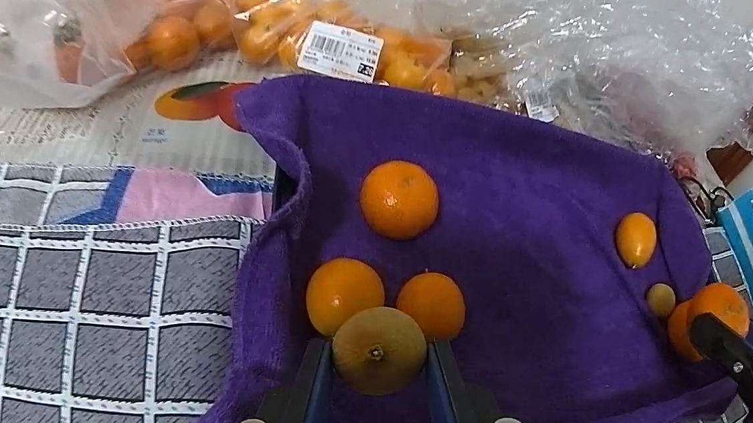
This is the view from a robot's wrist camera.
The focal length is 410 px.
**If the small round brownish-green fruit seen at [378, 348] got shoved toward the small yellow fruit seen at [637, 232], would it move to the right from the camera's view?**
yes

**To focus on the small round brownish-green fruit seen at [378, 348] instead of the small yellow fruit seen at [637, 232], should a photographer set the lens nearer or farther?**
nearer

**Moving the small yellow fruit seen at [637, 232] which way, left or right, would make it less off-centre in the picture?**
left

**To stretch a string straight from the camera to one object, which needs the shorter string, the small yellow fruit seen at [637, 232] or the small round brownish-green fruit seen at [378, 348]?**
the small round brownish-green fruit

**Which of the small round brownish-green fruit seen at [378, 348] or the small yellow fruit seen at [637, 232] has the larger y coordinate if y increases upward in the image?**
the small yellow fruit

